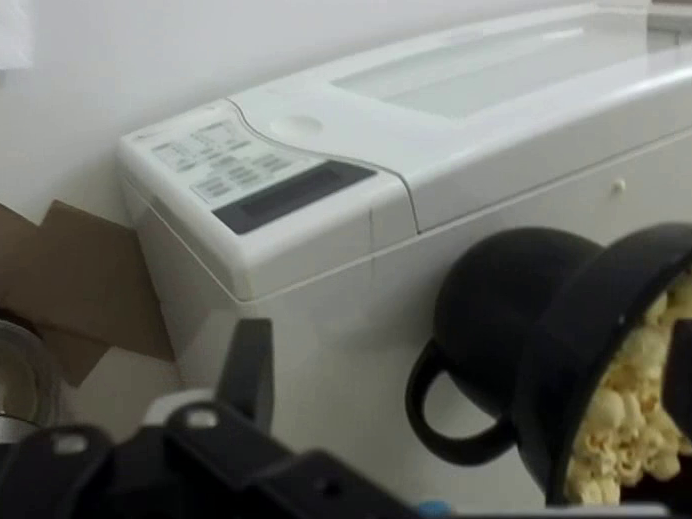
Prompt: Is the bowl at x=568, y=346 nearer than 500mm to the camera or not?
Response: yes

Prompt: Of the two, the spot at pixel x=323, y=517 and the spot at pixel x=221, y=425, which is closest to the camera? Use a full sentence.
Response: Out of the spot at pixel x=323, y=517 and the spot at pixel x=221, y=425, closest to the camera is the spot at pixel x=323, y=517.

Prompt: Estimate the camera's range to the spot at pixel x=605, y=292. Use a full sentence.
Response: Judging by eye, the spot at pixel x=605, y=292 is 264mm from the camera.

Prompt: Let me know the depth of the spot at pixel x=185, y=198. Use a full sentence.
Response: The camera is separated from the spot at pixel x=185, y=198 by 429mm.

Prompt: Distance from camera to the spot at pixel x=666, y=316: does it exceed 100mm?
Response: yes

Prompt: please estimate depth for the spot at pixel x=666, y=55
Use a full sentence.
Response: Looking through the camera, the spot at pixel x=666, y=55 is about 496mm away.

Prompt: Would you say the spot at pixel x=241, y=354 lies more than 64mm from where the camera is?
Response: yes

